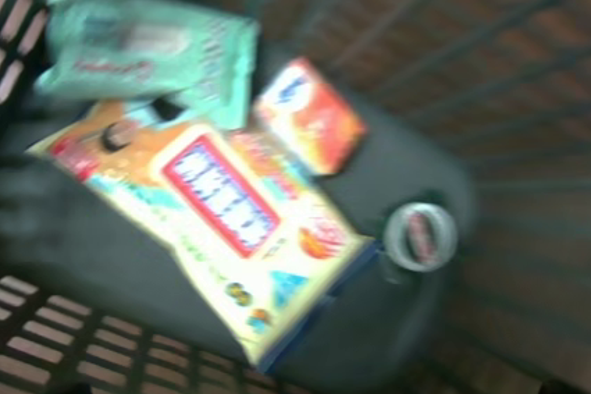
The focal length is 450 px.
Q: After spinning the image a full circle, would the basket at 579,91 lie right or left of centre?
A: Right
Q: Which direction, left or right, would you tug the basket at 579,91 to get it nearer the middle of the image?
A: Left
